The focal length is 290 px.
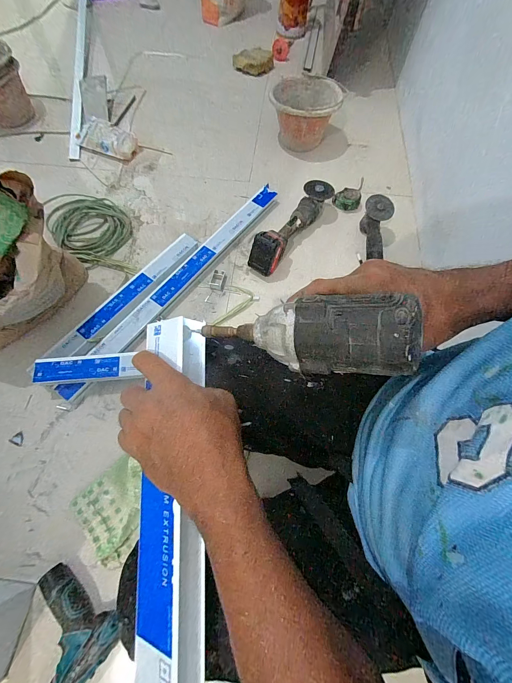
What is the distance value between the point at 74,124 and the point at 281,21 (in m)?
1.200

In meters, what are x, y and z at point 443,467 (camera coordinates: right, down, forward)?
(0.144, 0.097, 0.226)

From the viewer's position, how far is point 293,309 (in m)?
0.225

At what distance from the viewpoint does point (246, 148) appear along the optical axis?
1168 mm

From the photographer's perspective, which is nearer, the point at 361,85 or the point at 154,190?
the point at 154,190

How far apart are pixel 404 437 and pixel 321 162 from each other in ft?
3.954

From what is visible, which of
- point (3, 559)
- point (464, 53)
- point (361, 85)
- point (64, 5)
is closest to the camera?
point (3, 559)

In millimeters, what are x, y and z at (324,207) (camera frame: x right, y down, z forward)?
(236, -464, 1017)

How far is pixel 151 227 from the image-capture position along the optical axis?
99.1cm

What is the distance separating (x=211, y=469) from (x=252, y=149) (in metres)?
1.267

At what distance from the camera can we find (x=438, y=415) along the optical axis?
246 millimetres

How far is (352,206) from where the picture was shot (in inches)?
41.12

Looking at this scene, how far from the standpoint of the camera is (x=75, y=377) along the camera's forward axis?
710mm

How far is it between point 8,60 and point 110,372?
125.9cm

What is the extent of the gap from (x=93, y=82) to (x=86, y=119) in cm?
17.4

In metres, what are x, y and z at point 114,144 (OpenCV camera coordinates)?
(-0.521, -0.727, 1.080)

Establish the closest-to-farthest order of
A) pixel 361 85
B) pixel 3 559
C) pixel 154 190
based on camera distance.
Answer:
pixel 3 559, pixel 154 190, pixel 361 85

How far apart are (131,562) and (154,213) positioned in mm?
993

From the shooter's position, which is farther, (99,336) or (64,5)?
(64,5)

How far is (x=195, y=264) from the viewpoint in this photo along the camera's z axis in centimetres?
89.8

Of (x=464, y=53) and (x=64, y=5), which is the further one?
(x=64, y=5)

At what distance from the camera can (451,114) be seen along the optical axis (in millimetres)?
839

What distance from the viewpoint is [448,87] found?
831mm
